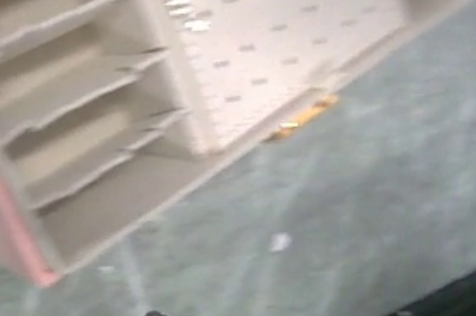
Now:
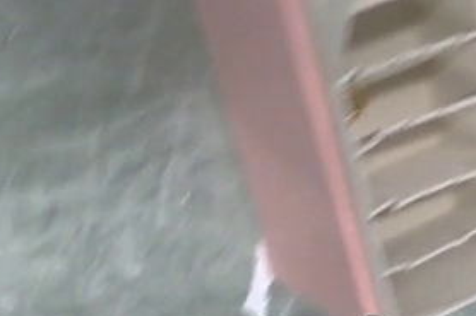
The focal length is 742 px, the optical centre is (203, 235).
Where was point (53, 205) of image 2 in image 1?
out of view
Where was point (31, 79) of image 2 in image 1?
out of view
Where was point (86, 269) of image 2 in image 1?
out of view
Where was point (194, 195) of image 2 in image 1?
out of view
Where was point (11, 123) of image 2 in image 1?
out of view
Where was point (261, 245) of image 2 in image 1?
out of view
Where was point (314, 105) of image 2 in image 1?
out of view
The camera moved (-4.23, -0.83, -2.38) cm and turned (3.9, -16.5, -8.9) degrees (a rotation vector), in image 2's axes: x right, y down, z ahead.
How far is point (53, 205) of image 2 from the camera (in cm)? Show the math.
Same point in image 1: out of view, so can't triangulate
Depth: about 27.0 cm
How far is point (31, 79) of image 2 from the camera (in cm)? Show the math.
Same point in image 1: out of view, so can't triangulate
Depth: about 25.7 cm
